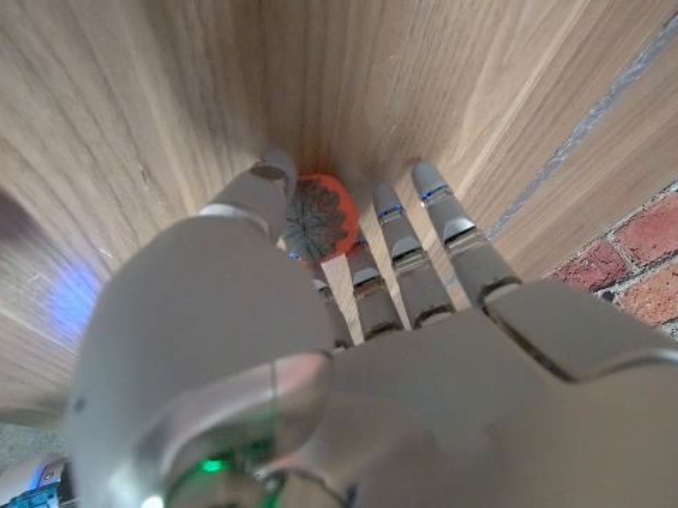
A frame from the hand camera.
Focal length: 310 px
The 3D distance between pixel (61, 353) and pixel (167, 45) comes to 22.8 cm.
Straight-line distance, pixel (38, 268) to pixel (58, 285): 1.7 cm.
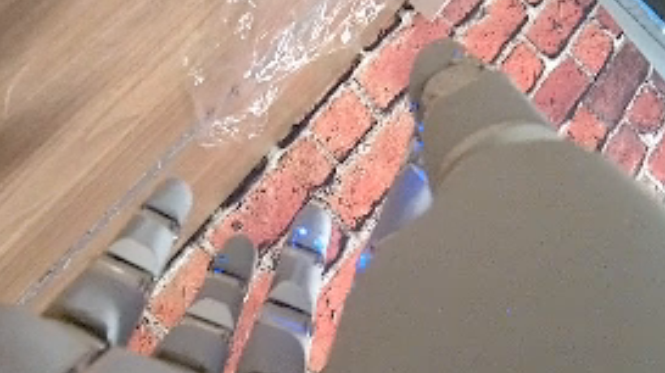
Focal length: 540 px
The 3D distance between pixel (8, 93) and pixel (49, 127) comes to 3.5 cm.
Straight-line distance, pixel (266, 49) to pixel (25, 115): 20.4 cm.
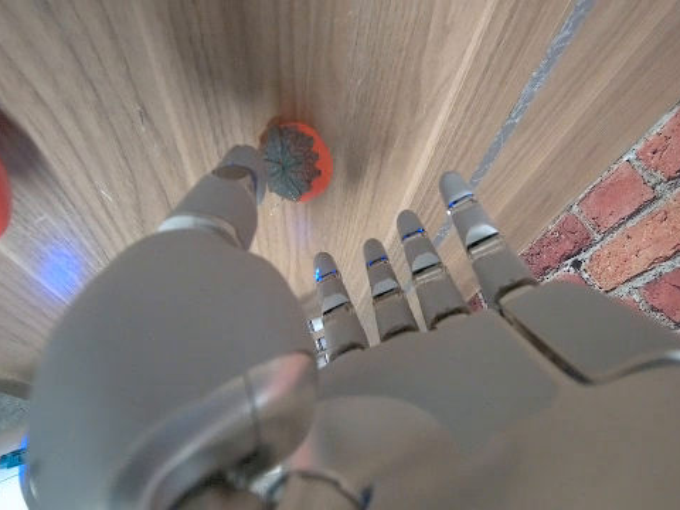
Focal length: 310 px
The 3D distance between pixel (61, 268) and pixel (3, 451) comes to 15.3 cm.
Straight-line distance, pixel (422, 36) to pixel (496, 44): 5.8 cm.
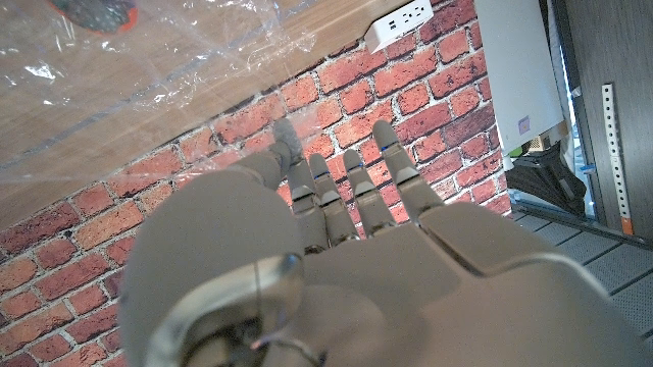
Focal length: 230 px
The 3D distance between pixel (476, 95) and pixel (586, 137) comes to 132.0 cm.
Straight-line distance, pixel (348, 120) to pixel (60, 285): 85.7 cm.
